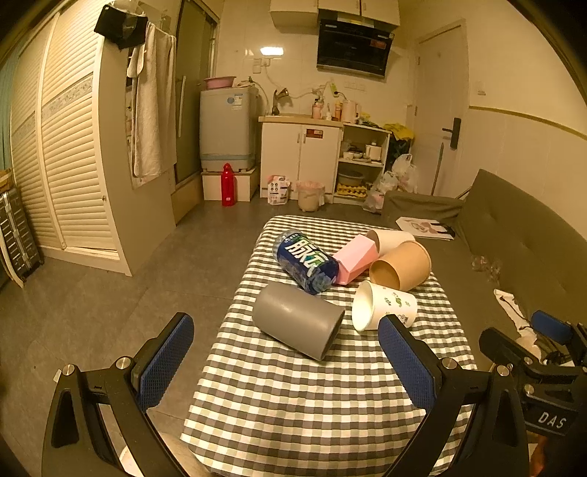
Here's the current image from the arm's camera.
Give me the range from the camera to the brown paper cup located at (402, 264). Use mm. 327 mm.
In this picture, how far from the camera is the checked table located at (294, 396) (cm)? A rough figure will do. 21 cm.
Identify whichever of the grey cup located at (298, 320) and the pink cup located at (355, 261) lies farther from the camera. The pink cup.
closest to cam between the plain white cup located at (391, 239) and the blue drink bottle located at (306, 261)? The blue drink bottle.
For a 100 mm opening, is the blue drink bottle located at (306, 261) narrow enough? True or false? True.
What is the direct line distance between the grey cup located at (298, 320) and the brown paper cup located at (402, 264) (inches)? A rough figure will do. 8 in.
